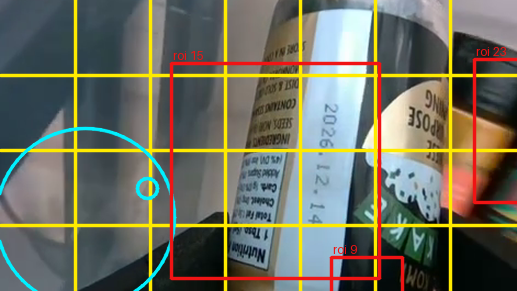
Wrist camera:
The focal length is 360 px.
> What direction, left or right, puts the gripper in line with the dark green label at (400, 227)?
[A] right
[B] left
[A] right
